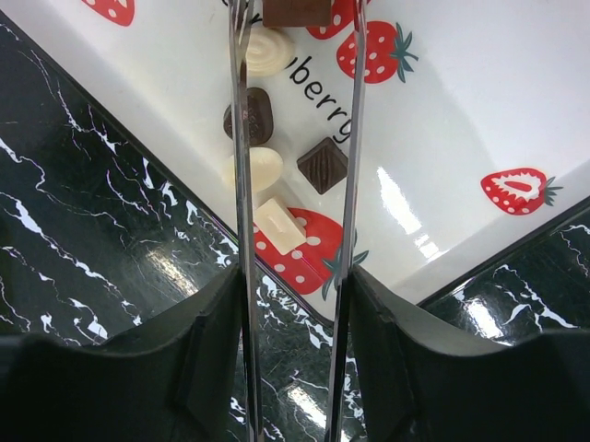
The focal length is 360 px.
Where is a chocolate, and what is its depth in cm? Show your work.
Location: (324, 165)
Opposite edges: (307, 179), (341, 152)
Size in the image = √((341 − 307)² + (179 − 152)²) = 43 px
True size ≈ 2.6 cm
Distance = focal length × true size / size in the image = 360 × 2.6 / 43 = 21.8 cm
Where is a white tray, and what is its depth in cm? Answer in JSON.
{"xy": [492, 100], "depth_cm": 20.4}
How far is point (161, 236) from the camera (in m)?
0.270
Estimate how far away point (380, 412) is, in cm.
9.0
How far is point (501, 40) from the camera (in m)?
0.192
